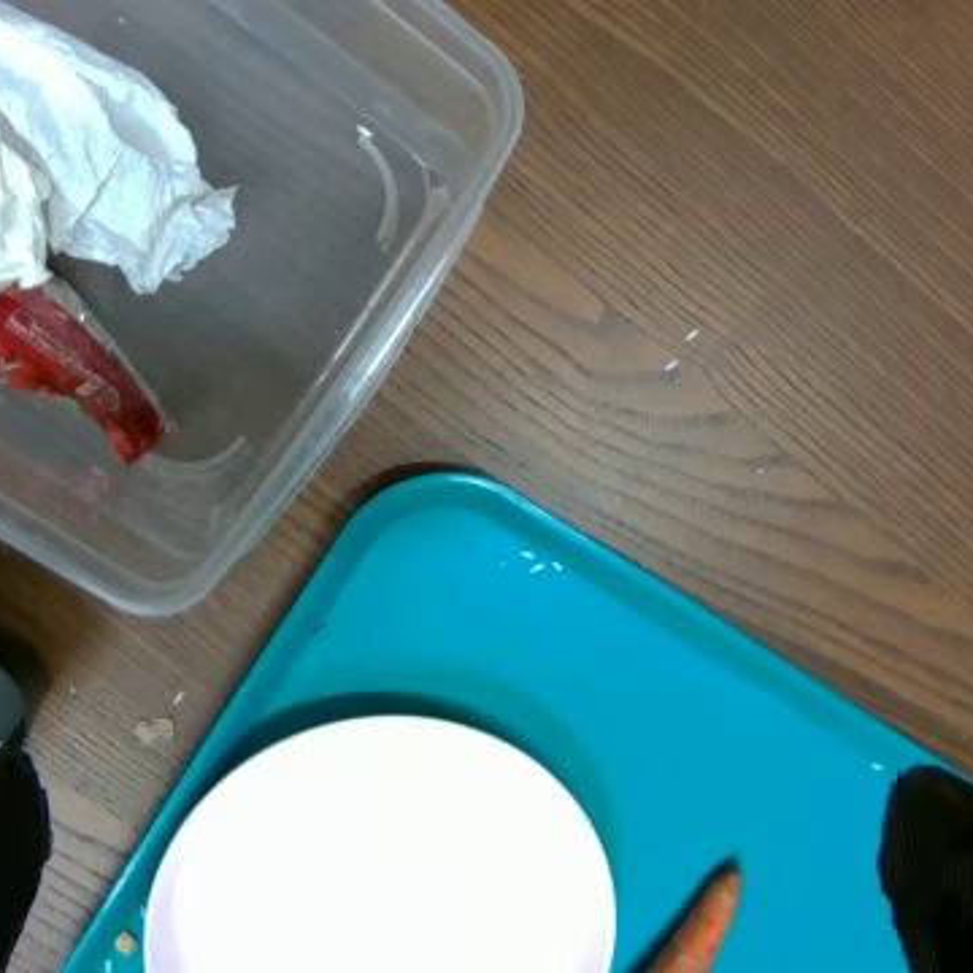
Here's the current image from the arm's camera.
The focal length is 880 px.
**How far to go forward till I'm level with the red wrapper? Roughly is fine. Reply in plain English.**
The fingertips would draw even with the red wrapper after a forward move of 21 cm.

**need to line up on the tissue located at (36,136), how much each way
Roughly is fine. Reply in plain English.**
To aim the arm at the tissue located at (36,136), jog it 14 cm left and 5 cm up.

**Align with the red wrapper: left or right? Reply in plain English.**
In this image, the red wrapper sits on the gripper's left.

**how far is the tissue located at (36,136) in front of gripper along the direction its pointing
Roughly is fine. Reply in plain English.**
The forward offset of the tissue located at (36,136) from the gripper's fingertips along the gripper's axis is 23 cm.

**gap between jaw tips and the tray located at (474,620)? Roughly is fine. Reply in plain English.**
The gap between the jaw tips and the tray located at (474,620) is about 26 cm.

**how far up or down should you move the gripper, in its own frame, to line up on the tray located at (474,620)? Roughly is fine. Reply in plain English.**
The up/down offset of the tray located at (474,620) from the tool axis, in the gripper's own frame, is 13 cm down.

